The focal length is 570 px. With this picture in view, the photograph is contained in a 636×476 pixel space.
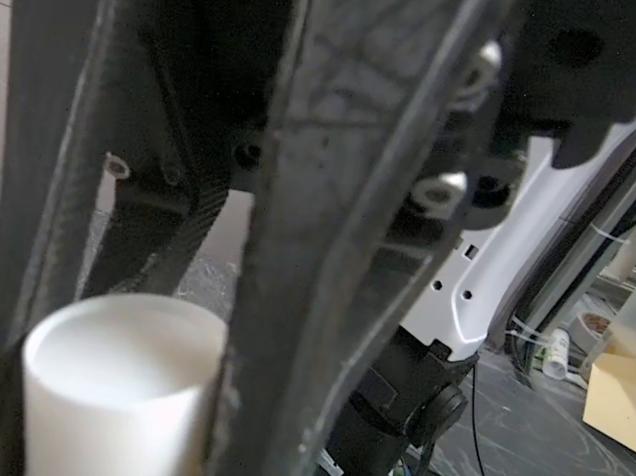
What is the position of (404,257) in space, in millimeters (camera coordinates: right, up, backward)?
(11, -3, -95)

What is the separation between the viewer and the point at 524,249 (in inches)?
16.93

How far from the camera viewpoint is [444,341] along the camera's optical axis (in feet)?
1.434

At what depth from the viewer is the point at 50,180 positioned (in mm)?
59

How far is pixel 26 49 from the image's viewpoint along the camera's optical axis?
6.3 centimetres

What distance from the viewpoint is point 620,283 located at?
0.892 metres

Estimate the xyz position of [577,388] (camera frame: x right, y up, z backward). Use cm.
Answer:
(29.7, -17.4, -85.8)

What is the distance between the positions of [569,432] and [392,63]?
77.3cm

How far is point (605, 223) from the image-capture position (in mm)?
774

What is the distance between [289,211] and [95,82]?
28mm

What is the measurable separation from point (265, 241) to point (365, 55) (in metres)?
0.019

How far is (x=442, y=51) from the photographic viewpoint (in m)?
0.058

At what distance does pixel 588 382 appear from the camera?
2.837 ft

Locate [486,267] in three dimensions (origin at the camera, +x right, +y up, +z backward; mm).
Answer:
(99, -17, -427)

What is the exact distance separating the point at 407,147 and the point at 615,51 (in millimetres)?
51

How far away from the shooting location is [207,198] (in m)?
0.107
